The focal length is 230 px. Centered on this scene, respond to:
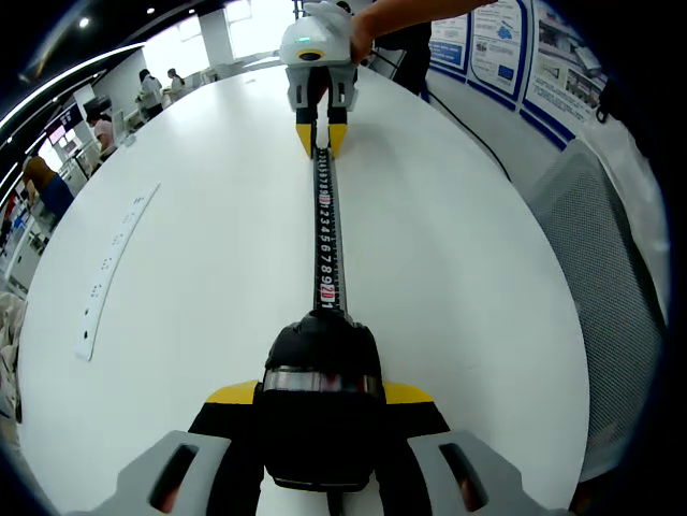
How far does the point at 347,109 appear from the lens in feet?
0.737

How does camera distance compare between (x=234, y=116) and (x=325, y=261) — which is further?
(x=234, y=116)

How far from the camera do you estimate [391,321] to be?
0.161 meters

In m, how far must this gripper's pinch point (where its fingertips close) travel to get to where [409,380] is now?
0.059

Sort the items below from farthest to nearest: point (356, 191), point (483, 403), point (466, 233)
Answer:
1. point (356, 191)
2. point (466, 233)
3. point (483, 403)

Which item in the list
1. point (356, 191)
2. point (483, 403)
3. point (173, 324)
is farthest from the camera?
point (356, 191)

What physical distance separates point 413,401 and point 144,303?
9.69 inches

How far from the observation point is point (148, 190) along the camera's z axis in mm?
289

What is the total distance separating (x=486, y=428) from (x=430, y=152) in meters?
0.354

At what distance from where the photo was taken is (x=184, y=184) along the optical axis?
0.277m

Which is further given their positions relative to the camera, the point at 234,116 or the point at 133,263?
the point at 234,116

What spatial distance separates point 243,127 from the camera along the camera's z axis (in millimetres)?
372

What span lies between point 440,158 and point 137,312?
0.435 metres

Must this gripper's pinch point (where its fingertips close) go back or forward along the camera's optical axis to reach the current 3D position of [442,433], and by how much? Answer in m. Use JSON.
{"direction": "back", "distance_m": 0.058}

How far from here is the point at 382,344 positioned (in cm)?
15.3

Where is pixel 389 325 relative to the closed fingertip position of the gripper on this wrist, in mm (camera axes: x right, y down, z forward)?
(41, -20, 44)

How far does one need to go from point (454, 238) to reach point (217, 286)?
0.228 meters

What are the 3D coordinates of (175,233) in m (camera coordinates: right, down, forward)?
(-0.181, -0.046, 0.221)

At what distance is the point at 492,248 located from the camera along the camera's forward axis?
0.191 m

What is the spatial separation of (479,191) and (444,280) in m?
0.165

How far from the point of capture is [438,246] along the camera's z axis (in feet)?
0.637

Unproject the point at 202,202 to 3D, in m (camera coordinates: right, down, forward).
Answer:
(-0.160, -0.089, 0.246)

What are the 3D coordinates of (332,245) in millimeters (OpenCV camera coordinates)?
(3, -23, 194)

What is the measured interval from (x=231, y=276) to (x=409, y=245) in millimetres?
161

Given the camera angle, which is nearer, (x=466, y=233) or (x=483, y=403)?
(x=483, y=403)

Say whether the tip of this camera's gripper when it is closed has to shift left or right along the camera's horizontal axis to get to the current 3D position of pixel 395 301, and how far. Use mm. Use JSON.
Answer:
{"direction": "right", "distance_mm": 48}

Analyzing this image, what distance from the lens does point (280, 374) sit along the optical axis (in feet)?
0.254
